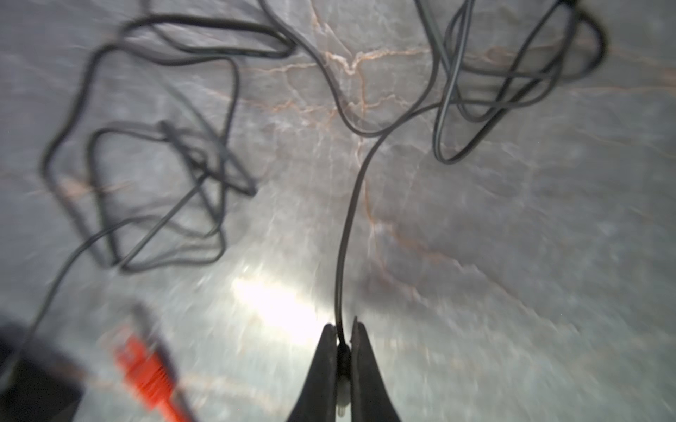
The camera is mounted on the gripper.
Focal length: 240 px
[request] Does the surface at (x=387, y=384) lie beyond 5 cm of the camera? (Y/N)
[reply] Y.
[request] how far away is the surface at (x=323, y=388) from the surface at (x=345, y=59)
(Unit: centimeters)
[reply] 11.1 cm.
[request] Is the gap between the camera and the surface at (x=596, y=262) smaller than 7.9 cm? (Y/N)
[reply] N.
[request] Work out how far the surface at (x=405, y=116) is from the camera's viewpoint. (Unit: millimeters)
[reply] 102 mm.
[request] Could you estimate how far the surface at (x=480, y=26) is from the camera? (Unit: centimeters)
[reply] 9.5 cm.
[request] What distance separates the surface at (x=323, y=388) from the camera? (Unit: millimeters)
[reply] 64 mm.
